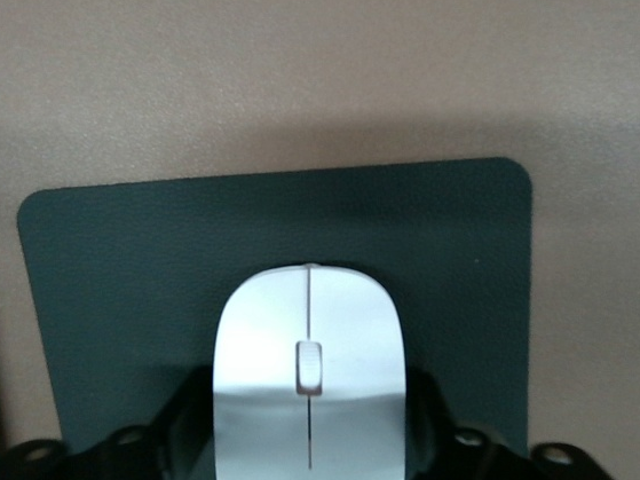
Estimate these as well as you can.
Find a mouse. Give the pixel, then the depth in centimeters. Write "null" for anything that's not in the picture. [309, 347], 13.3 cm
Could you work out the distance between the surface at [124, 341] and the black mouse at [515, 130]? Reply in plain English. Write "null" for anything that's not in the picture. null
If I drew a straight line from the surface at [535, 398] to the surface at [404, 225], how long would it be? Reply in plain English. Roughly 7.9 cm in a straight line.
please estimate depth for the surface at [508, 446]
Reply in plain English. Approximately 15.8 cm.
